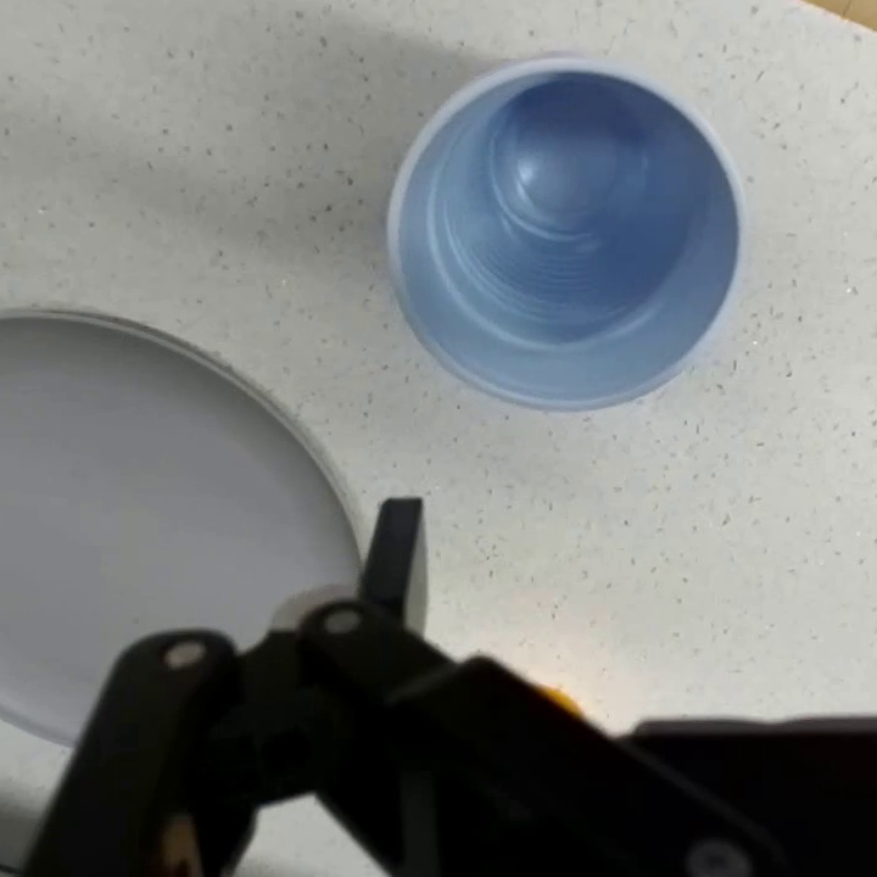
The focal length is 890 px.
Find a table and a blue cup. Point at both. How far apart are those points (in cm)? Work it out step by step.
Table: at (793, 439), depth ≈ 39.2 cm
Blue cup: at (565, 233), depth ≈ 34.1 cm
Gap in the image plane ≈ 13.0 cm
Depth gap = 39.2 − 34.1 = 5.1 cm
Straight-line distance = √(gap in the image plane² + depth gap²) = √(13.0² + 5.1²) = 14.0 cm
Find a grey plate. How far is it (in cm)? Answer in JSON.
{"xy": [77, 512], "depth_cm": 44.0}
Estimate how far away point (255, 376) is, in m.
0.405
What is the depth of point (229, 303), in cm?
38.8
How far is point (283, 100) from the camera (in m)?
0.346
